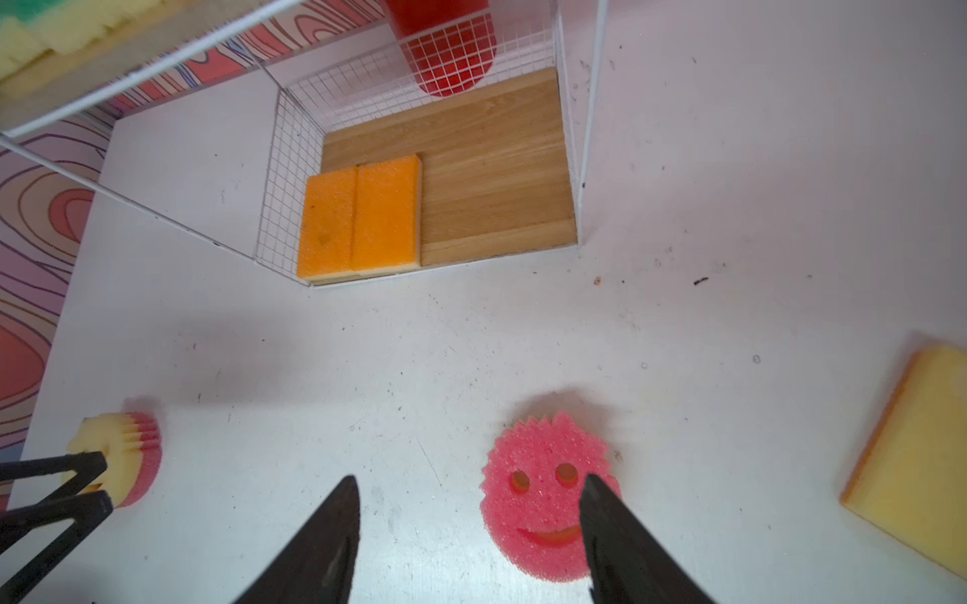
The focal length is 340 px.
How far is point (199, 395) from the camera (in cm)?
40.9
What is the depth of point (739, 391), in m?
0.25
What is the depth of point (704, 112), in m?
0.31
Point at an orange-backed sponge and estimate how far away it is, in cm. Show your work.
Position in the image: (330, 190)
Edge pixels: (323, 279), (329, 172)
Size in the image = sqrt((329 - 323)^2 + (279 - 172)^2) = 107 px
Actual size: about 11.7 cm
Depth = focal length * actual size / size in the image = 340 * 11.7 / 107 = 37.2 cm
